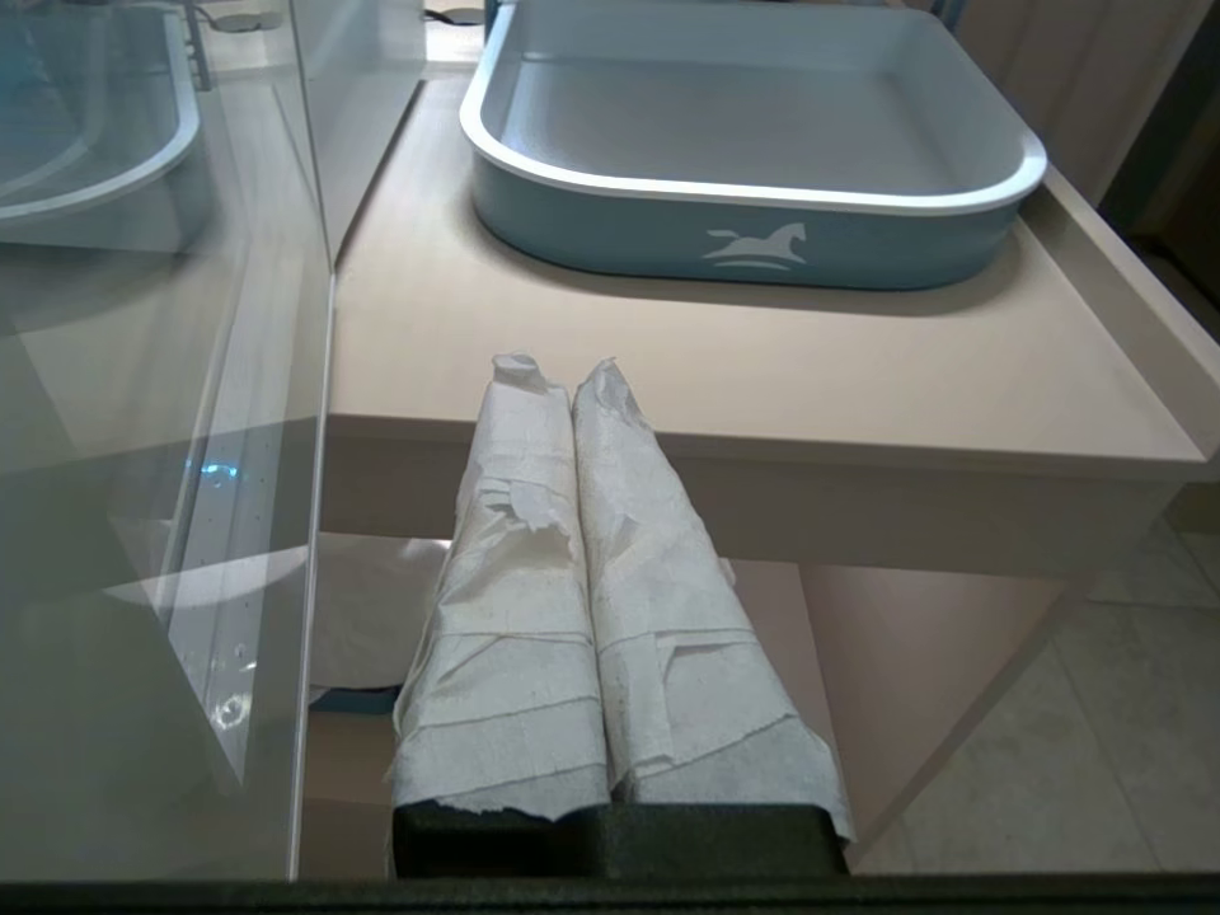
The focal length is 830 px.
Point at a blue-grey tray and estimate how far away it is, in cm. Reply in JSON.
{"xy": [747, 127], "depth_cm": 62.8}
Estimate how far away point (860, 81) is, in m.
0.684
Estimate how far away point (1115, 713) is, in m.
1.256
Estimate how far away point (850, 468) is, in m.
0.407
